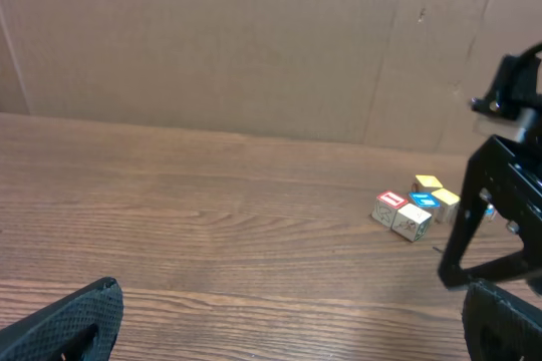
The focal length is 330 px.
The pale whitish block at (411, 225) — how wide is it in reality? It measures about 3.9 centimeters.
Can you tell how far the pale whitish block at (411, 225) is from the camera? That's 38.0 centimeters.
